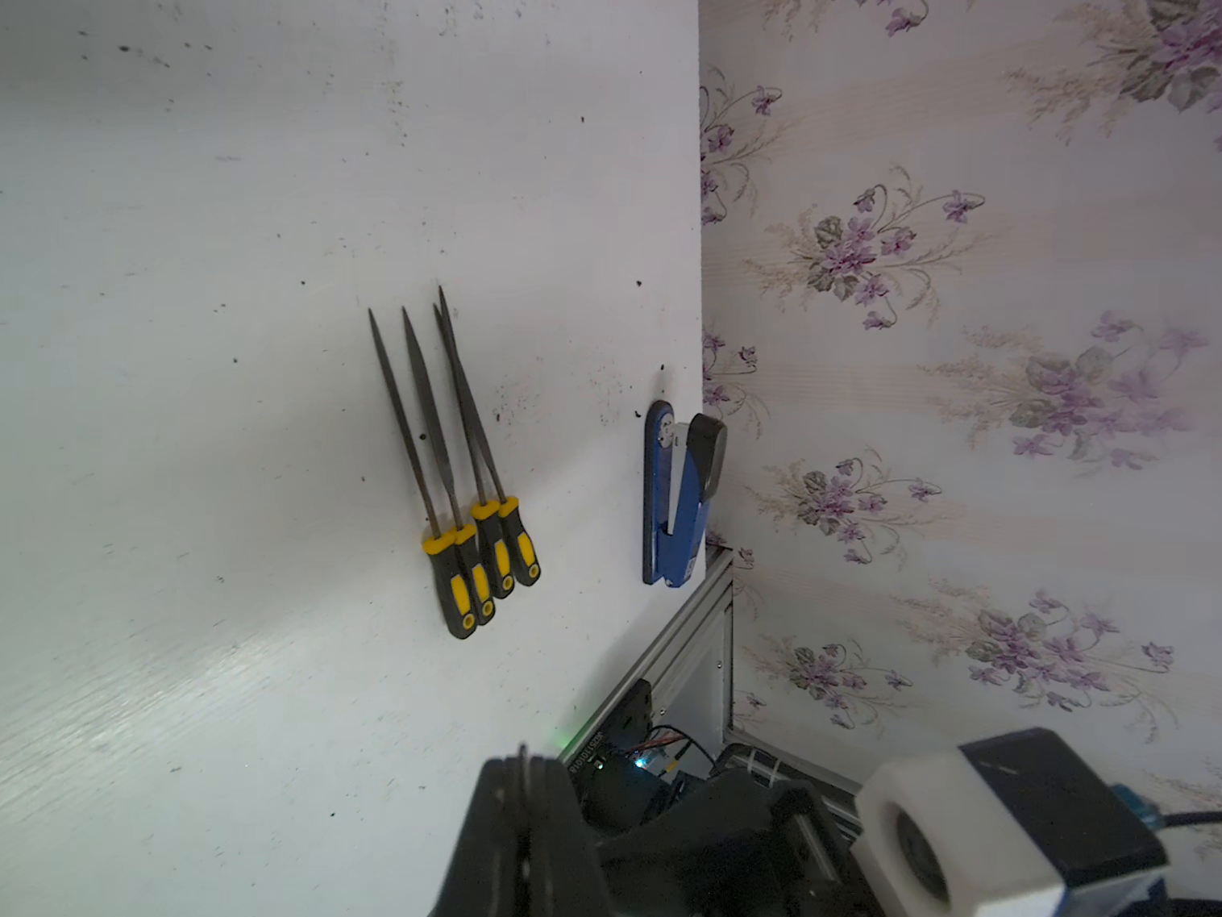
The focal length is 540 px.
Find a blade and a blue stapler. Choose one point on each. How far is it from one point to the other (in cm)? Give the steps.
Blade: at (372, 310), depth ≈ 25.5 cm
Blue stapler: at (683, 448), depth ≈ 46.3 cm
Offset in the image plane ≈ 21.1 cm
Depth offset = 46.3 − 25.5 = 20.8 cm
Straight-line distance = √(offset in the image plane² + depth offset²) = √(21.1² + 20.8²) = 29.6 cm
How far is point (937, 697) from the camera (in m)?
0.59
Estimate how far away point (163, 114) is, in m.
0.18
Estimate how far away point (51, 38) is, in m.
0.16
